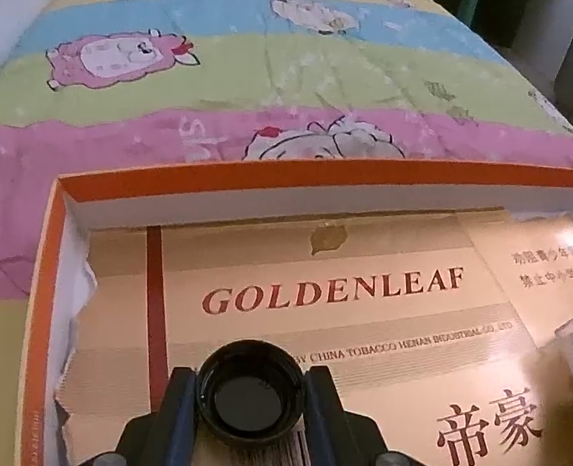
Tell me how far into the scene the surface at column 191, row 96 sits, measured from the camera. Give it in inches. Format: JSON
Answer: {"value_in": 10.5}
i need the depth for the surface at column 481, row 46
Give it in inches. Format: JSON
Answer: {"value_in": 17.1}
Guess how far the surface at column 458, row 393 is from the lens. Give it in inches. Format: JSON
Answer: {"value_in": 5.8}
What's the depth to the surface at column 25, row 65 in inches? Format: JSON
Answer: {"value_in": 11.5}
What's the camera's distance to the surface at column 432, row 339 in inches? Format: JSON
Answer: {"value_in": 6.4}
